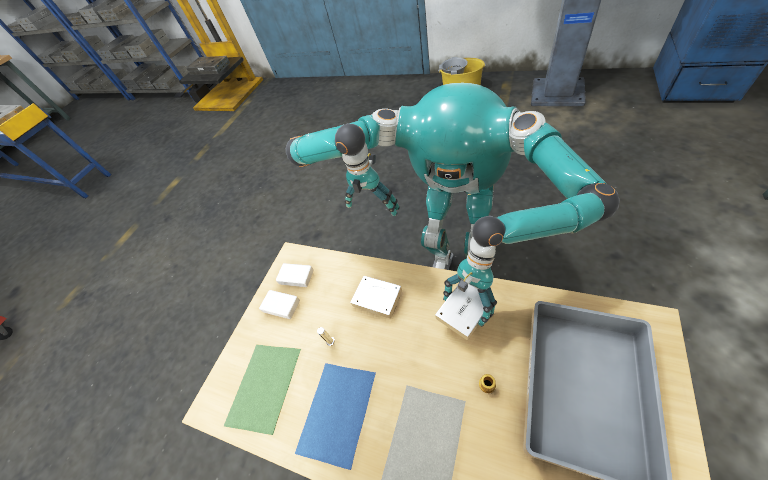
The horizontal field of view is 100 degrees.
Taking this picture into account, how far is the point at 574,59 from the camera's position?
7.885ft

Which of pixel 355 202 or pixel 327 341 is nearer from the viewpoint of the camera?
pixel 327 341

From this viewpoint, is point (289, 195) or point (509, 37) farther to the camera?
point (509, 37)

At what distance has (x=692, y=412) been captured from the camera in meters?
0.70

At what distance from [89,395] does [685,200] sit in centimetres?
370.2

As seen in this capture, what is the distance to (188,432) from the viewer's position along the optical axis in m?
1.67

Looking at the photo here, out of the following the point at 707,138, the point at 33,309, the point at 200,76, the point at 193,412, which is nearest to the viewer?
the point at 193,412

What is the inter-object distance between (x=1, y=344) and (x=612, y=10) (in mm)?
5101

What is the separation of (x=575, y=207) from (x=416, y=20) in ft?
9.64

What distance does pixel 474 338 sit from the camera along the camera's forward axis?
87.8 cm

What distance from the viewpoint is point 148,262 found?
2469 millimetres

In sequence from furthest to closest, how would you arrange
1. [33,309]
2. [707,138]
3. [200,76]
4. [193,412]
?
[200,76], [33,309], [707,138], [193,412]

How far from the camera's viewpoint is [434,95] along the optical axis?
3.483ft

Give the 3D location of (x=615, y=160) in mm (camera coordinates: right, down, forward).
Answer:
(1577, -542, 2210)

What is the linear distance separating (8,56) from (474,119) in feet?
18.56

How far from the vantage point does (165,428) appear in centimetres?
170.6

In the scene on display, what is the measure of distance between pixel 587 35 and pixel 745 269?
1.74 m

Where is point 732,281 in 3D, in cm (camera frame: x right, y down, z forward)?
(173.4, 20.7, 161.4)

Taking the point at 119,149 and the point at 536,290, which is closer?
the point at 536,290

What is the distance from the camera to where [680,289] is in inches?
64.48

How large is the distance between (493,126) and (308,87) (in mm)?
3217

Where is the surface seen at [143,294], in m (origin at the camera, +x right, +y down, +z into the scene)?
(-1.696, 0.384, 2.287)

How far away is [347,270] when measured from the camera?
108.7 centimetres
